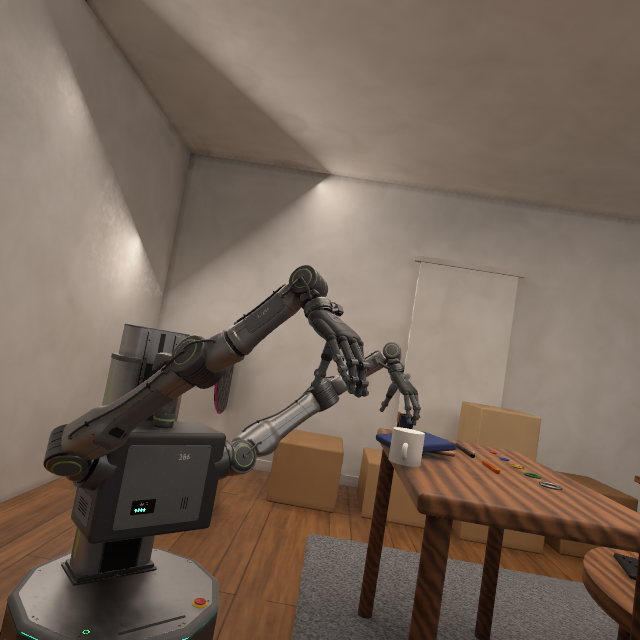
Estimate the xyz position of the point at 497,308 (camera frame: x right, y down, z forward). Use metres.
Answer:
(1.525, -0.099, 4.033)

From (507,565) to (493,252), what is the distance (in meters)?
2.52

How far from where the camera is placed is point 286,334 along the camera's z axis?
13.707 feet

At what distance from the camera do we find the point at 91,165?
280.8cm

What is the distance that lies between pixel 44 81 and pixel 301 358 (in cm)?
267.0

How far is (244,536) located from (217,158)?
324.9cm

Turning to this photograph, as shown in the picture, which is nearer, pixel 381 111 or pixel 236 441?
pixel 236 441

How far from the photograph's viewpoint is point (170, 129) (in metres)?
3.83

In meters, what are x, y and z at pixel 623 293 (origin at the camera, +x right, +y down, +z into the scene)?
(2.664, -0.233, 4.121)

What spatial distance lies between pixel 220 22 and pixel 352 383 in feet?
7.88

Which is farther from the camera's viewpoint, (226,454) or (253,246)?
(253,246)

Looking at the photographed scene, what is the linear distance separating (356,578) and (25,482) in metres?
1.92

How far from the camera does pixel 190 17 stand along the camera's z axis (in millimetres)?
2498

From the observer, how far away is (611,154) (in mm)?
3160

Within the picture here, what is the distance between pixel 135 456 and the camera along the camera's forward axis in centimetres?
127.6

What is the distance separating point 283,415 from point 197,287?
2.80m

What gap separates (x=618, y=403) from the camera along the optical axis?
4.04 meters

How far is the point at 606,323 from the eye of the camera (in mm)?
4103

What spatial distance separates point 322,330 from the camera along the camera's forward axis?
96.4cm

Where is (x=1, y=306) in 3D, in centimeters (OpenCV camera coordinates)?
(-153.1, -6.5, 225.7)

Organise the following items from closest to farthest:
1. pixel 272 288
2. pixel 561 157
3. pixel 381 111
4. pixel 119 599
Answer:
pixel 119 599
pixel 381 111
pixel 561 157
pixel 272 288

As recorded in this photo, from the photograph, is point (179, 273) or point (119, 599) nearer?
point (119, 599)

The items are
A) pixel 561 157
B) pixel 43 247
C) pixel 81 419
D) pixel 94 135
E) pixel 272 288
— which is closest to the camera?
pixel 81 419
